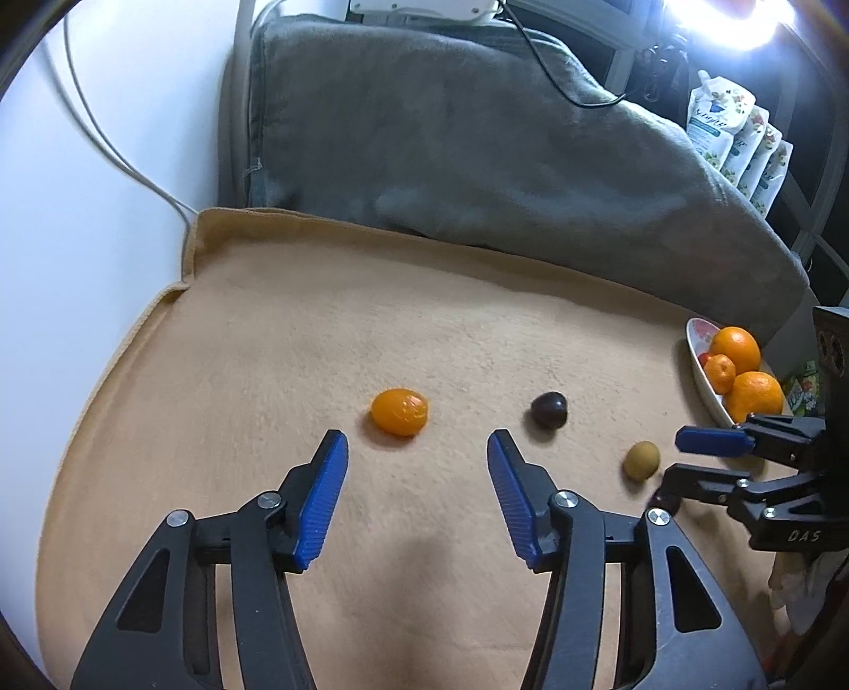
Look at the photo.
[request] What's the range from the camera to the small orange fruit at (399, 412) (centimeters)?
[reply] About 15.3 centimeters
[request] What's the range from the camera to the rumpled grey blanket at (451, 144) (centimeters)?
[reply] About 20.6 centimeters
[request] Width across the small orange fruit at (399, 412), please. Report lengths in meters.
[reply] About 0.029 meters
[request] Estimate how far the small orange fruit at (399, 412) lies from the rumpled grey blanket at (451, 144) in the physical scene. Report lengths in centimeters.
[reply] About 19.3 centimeters
